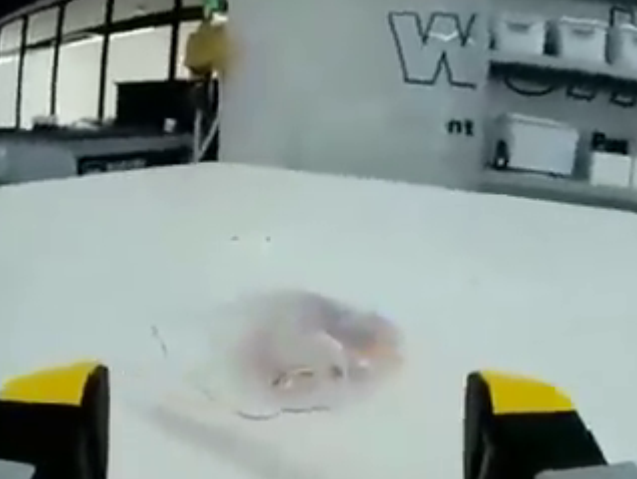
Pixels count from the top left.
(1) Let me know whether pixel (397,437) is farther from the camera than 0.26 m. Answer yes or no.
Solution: no
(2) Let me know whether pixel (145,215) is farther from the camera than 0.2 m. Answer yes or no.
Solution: yes
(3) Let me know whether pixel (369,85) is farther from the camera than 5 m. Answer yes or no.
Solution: no
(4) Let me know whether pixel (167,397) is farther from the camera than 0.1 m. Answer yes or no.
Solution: yes
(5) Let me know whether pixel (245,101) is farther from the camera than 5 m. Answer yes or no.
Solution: no
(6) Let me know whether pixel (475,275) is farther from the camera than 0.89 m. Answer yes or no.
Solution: no
